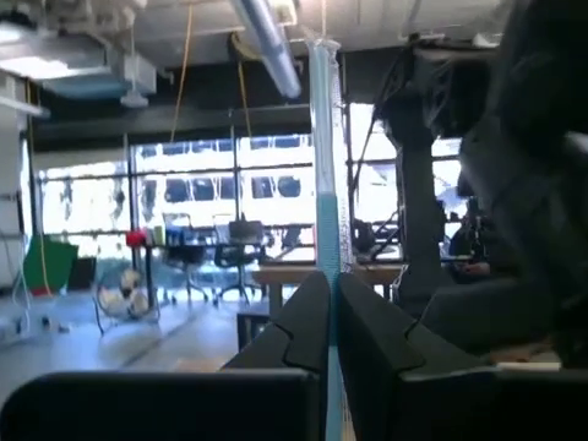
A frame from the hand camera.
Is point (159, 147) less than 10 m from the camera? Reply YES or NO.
YES

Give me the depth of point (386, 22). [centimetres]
382.3

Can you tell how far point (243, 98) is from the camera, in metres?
4.592

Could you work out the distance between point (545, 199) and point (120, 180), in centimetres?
499.4

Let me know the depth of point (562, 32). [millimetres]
163

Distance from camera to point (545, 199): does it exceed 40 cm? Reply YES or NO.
NO

